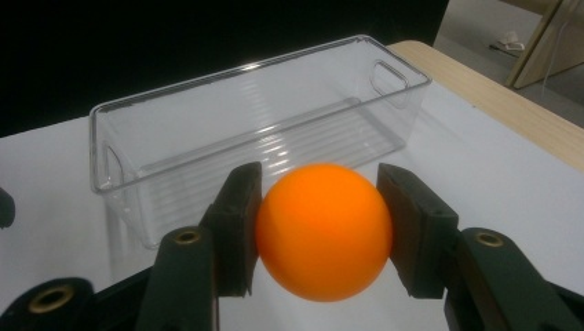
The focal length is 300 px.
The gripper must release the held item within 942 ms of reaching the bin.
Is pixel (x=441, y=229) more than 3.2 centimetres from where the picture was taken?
yep
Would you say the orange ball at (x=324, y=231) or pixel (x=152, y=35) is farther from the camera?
pixel (x=152, y=35)
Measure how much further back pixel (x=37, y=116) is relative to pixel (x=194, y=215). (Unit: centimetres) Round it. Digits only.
74
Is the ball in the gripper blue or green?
Orange
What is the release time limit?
942 ms
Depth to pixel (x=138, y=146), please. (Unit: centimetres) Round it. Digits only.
27
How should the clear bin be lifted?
By its end handles
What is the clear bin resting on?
A white tabletop
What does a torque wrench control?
How tightly a fastener is turned
